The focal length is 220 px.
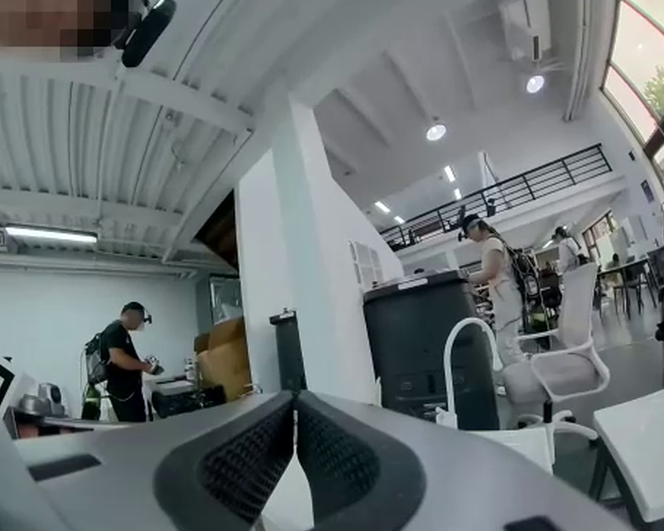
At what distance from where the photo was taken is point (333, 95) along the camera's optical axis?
4.354 meters

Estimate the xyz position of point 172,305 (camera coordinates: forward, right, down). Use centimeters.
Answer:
(320.6, -275.8, 66.6)

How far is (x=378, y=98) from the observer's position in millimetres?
4551

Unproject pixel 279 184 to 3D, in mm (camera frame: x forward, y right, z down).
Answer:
(1125, -270, -435)

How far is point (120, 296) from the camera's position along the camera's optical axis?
2619mm

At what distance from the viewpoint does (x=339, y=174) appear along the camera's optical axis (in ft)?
19.530

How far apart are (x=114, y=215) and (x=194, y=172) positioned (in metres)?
1.152

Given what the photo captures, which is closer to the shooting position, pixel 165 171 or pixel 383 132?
pixel 165 171

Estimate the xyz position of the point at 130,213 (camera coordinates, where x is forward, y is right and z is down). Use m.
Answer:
(1.989, -2.367, -0.688)

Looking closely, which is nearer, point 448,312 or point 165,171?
point 448,312

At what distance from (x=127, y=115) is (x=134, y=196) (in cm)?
109.5

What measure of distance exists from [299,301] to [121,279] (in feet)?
12.415

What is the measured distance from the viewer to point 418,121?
16.810ft

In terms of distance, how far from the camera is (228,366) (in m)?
1.487

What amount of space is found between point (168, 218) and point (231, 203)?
971 mm

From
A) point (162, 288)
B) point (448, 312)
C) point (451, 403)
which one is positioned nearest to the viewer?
point (451, 403)

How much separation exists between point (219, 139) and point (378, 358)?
6.822 ft

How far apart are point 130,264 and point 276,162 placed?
3.481 meters

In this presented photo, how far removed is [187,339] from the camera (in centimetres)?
316.3

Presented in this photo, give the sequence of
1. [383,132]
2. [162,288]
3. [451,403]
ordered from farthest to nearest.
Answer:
[383,132], [162,288], [451,403]

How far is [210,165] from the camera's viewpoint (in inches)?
73.69

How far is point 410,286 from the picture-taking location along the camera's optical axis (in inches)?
37.09

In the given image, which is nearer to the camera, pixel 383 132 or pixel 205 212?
pixel 205 212
